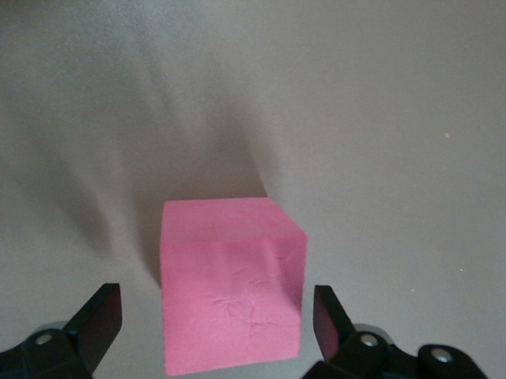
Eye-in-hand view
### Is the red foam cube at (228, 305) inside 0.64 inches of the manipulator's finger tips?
no

